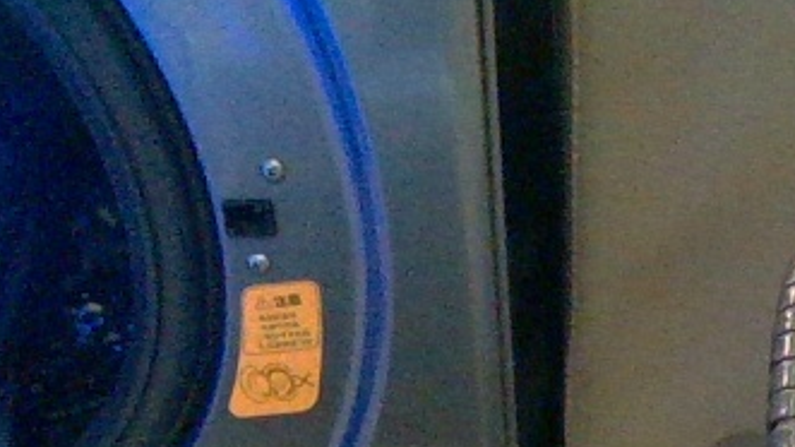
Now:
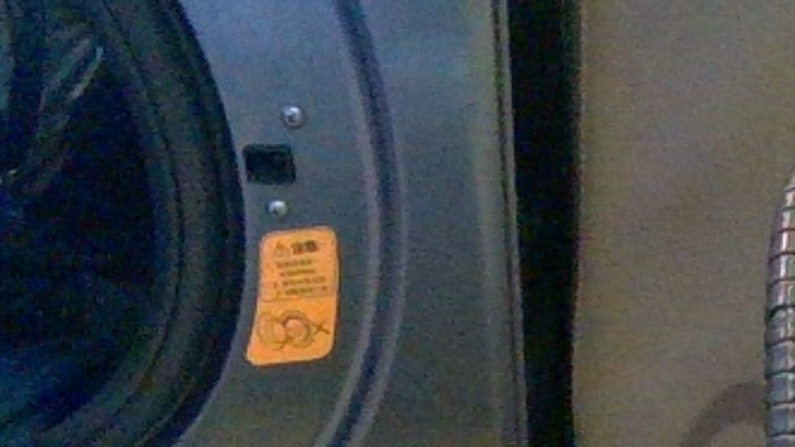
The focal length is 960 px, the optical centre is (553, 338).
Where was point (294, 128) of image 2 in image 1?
[274, 182]
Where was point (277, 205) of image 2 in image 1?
[258, 259]
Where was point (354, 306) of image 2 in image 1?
[339, 358]
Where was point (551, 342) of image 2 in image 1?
[543, 388]
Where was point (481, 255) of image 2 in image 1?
[470, 309]
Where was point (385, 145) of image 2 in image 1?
[369, 198]
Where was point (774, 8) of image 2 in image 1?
[773, 57]
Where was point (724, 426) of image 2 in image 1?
out of view
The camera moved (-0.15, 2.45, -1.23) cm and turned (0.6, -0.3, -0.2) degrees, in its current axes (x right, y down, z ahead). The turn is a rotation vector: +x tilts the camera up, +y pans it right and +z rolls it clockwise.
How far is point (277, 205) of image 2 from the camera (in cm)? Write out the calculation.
In image 1: (258, 259)
Lens distortion: small
Without the rotation = (258, 259) rotated by (-0.6, 0.3, 0.2) degrees = (264, 268)
Shift in y = 268 - 205 = 63 px
Pixels from centre = 268 - 338 = -70 px
Depth = (focal length * move down - pixels from centre * move ahead) / shift = (960 * 2.45 - (-70) * (-1.23)) / 63 = (2352 - 86.1) / 63 = 2265.9 / 63 = 36.0 cm
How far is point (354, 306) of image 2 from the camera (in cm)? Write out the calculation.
In image 1: (339, 358)
Lens distortion: small
Without the rotation = (339, 358) rotated by (-0.6, 0.3, 0.2) degrees = (344, 367)
Shift in y = 367 - 306 = 61 px
Pixels from centre = 367 - 338 = 29 px
Depth = (focal length * move down - pixels from centre * move ahead) / shift = (960 * 2.45 - 29 * (-1.23)) / 61 = (2352 - (-35.67)) / 61 = 2387.67 / 61 = 39.1 cm
